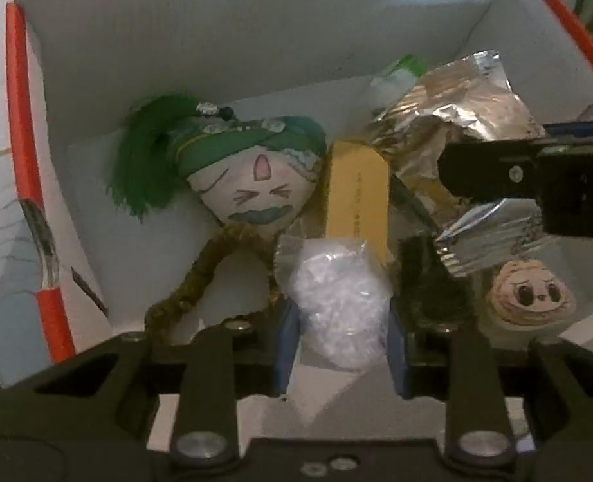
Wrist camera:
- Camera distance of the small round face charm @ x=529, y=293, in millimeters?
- Roughly 227 mm
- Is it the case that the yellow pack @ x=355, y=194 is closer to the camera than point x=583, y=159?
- No
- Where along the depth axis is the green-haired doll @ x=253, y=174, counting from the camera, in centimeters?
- Roughly 21.5 cm
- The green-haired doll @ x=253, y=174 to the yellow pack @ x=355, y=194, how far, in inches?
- Roughly 2.0 in
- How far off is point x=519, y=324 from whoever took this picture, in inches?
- Roughly 8.9 in
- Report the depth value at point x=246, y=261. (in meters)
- Roughly 0.239 m
